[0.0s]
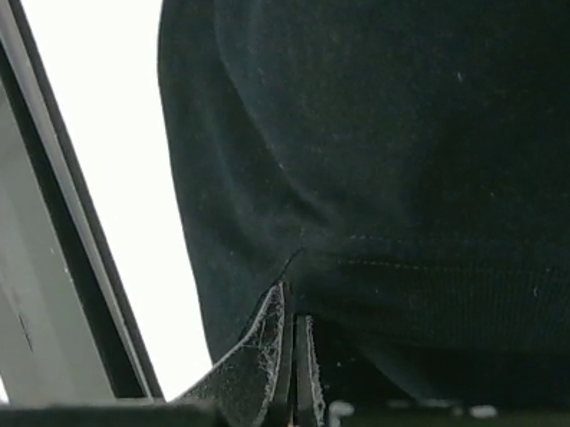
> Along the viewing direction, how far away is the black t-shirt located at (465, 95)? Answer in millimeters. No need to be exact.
110 millimeters
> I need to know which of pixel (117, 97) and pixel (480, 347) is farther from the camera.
pixel (117, 97)
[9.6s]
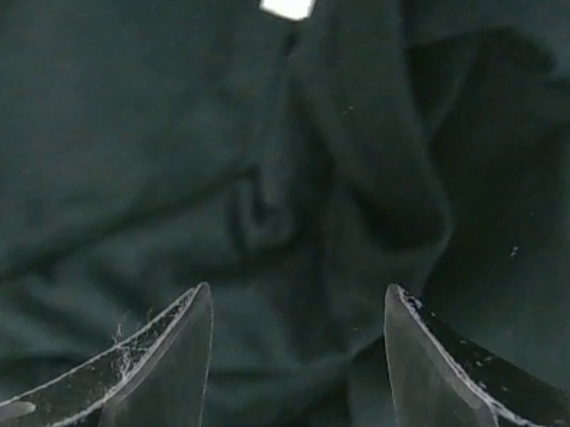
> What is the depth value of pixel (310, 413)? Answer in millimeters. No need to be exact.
214 millimeters
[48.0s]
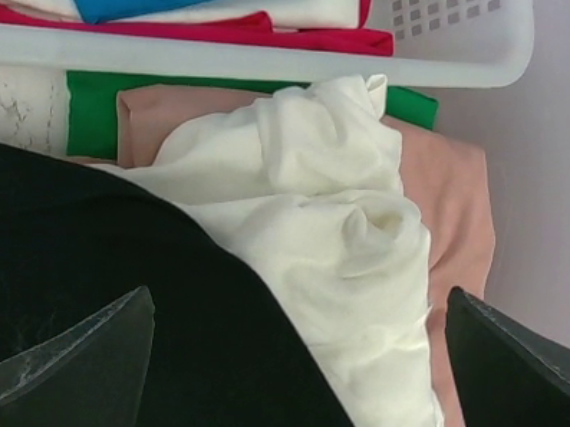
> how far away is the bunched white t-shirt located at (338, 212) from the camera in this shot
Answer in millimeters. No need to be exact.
236 millimeters
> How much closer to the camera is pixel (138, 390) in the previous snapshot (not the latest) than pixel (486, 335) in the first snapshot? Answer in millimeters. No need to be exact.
30 millimeters
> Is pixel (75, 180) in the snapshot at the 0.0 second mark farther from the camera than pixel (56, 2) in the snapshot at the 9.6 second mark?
yes
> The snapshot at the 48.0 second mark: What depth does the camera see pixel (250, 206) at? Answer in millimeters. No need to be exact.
234 millimeters
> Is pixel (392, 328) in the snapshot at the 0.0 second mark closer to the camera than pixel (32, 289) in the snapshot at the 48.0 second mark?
yes
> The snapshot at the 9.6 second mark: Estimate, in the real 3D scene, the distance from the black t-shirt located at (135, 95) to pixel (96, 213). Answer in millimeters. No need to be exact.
44 millimeters
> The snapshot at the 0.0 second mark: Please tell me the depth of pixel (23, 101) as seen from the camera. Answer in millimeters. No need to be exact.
323 millimeters
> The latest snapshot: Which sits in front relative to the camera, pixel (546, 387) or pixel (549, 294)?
pixel (546, 387)
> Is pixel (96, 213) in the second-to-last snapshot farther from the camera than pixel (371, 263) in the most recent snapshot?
no
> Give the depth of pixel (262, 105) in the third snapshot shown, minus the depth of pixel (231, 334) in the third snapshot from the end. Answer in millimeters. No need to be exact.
65 millimeters
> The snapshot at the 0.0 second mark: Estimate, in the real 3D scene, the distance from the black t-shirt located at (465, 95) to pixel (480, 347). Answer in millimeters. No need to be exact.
52 millimeters
